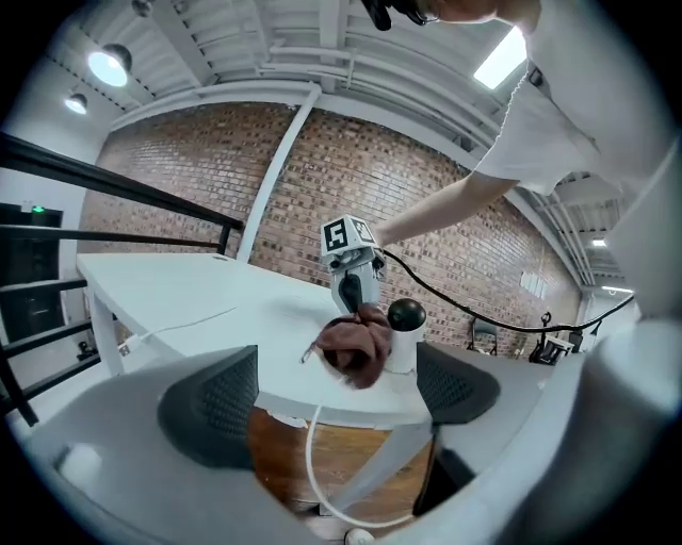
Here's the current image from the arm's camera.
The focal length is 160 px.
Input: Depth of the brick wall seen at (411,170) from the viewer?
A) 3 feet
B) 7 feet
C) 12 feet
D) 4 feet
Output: D
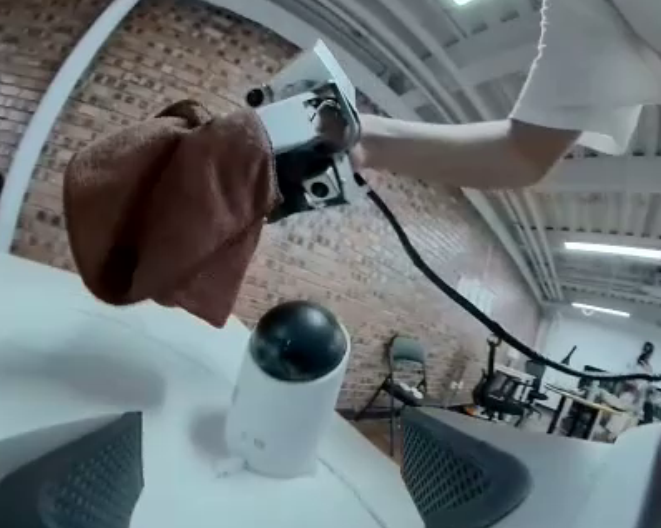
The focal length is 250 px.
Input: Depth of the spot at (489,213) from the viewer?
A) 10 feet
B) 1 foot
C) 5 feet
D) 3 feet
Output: A
